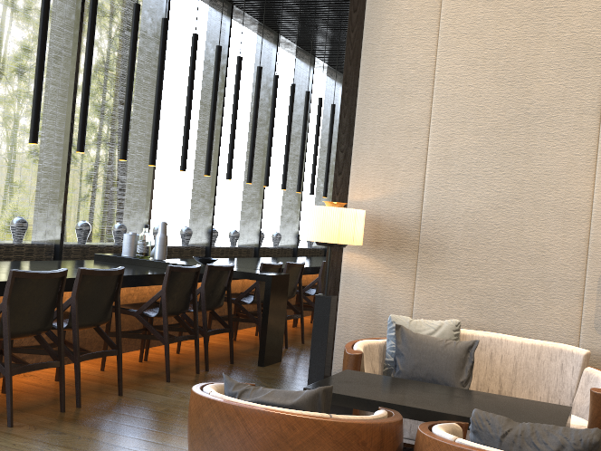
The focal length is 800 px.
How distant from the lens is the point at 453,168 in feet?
15.8

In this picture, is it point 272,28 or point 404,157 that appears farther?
point 272,28

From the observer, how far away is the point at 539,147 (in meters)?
4.63

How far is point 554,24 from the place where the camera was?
4620mm

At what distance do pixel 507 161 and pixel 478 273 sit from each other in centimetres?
67

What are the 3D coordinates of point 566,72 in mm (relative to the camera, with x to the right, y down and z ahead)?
(1508, -866, 4587)

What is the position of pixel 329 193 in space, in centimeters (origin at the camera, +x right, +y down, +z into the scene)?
(53, -58, 1455)

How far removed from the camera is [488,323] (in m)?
4.71

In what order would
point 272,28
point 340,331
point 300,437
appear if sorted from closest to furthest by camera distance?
point 300,437
point 340,331
point 272,28

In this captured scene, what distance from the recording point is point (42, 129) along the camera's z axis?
7696mm

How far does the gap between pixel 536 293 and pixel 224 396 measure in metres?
2.49

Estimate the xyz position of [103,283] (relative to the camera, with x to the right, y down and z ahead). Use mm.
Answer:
(-1218, 356, 4933)

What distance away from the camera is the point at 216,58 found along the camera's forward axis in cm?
773

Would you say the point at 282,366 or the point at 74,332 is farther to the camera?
the point at 282,366

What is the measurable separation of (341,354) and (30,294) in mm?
1915

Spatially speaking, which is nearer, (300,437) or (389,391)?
(300,437)

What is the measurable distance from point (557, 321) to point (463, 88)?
4.79ft

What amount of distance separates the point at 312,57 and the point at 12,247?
7287 mm

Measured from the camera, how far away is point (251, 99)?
11862 mm

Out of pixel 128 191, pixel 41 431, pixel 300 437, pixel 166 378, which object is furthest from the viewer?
pixel 128 191

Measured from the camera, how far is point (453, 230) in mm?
4797

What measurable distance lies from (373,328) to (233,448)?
7.99 feet

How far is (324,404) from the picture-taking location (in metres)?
2.67
